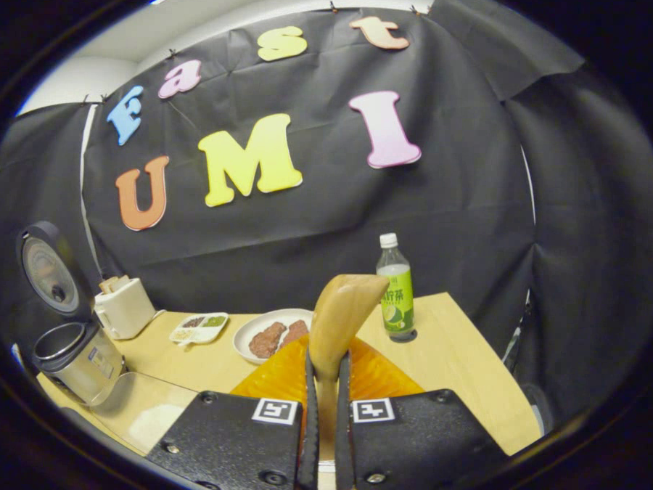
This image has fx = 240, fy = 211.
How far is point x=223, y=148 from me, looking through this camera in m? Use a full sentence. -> The camera is separated from point x=223, y=148 by 0.685 m.
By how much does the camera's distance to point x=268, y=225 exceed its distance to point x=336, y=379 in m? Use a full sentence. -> From the viewpoint, point x=268, y=225 is farther than point x=336, y=379 by approximately 0.636 m.
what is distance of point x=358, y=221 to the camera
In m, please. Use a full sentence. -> In this image, the depth of point x=358, y=221 is roughly 0.715 m.
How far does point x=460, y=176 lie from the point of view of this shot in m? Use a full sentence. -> Point x=460, y=176 is at a depth of 0.626 m.
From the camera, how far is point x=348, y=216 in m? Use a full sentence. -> Judging by eye, point x=348, y=216 is 0.710 m from the camera.
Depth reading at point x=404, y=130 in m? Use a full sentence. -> Measured from the camera, point x=404, y=130 is 0.625 m away.
